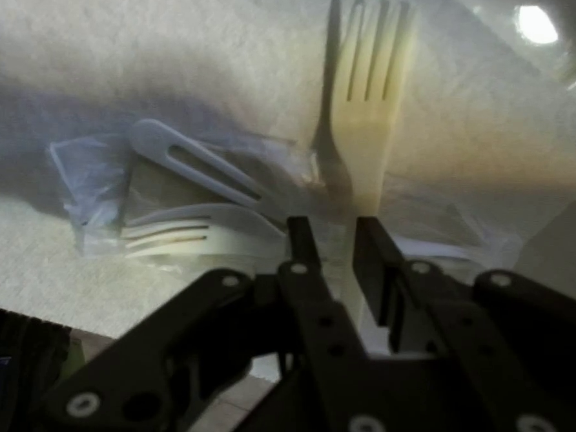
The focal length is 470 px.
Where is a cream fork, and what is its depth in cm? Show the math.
Position in the image: (364, 132)
Edge pixels: (331, 98), (398, 112)
Size in pixels = sqrt((398 - 331)^2 + (112 - 98)^2) = 68 px
True size ≈ 2.1 cm
Distance = focal length * true size / size in pixels = 470 * 2.1 / 68 = 14.5 cm
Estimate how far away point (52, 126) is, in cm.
13.7
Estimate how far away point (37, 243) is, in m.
0.153
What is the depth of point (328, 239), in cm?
16.7
